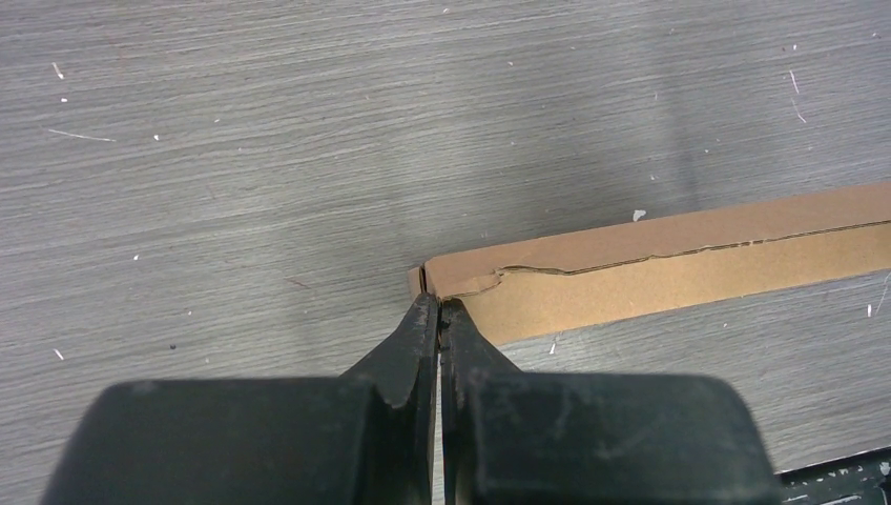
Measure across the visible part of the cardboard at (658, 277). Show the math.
Actual size ≈ 3.2 cm
Endpoints: (647, 220), (664, 309)
Size in the image = √((664 − 647)² + (309 − 220)²) = 91 px
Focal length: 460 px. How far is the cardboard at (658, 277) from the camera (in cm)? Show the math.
Depth = focal length × actual size ÷ size in the image = 460 × 3.2 ÷ 91 = 16.2 cm
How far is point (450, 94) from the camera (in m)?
0.292
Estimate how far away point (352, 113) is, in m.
0.284
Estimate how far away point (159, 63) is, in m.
0.273
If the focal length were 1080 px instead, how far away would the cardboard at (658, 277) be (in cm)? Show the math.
Depth = focal length × actual size ÷ size in the image = 1080 × 3.2 ÷ 91 = 38.0 cm
